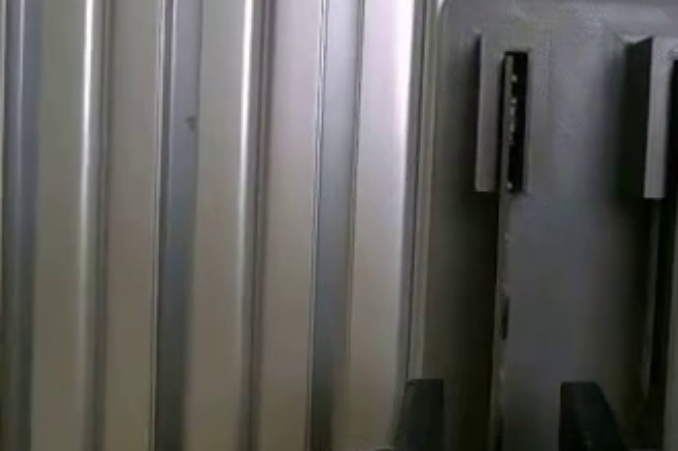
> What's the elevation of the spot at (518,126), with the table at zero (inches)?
1.1
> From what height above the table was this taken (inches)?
8.0
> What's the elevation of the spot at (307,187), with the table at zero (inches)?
0.0
